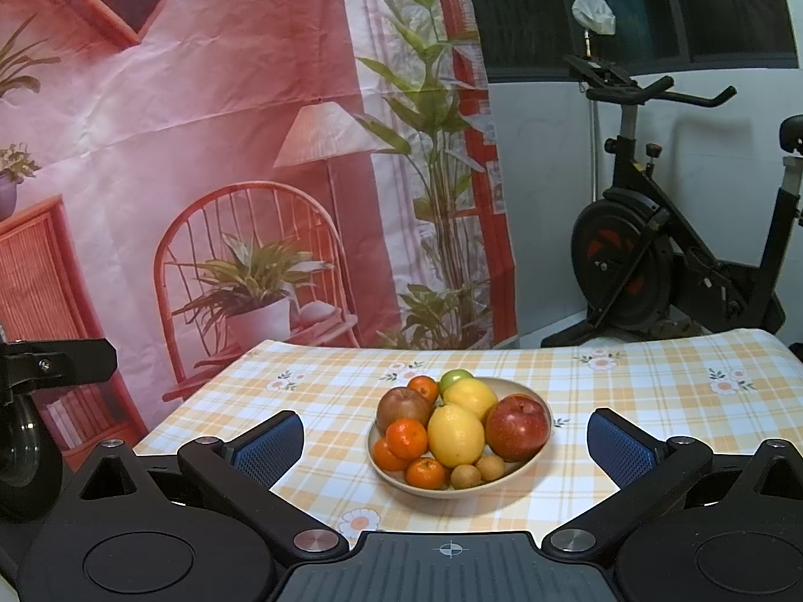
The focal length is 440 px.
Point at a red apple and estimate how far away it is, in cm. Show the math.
Pixel: (519, 426)
Edges: (488, 445), (547, 410)
Span in pixels = √((547 − 488)² + (445 − 410)²) = 69 px
Real span ≈ 6.6 cm
Depth = focal length × real span ÷ span in pixels = 440 × 6.6 ÷ 69 = 42.1 cm
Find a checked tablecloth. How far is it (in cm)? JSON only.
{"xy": [671, 405], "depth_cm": 44.1}
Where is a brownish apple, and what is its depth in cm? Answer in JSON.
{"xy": [403, 408], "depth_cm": 43.9}
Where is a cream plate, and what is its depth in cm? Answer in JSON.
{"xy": [509, 474], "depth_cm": 39.1}
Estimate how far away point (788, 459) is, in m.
0.066
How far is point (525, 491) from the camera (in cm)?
37.5
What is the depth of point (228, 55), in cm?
66.1
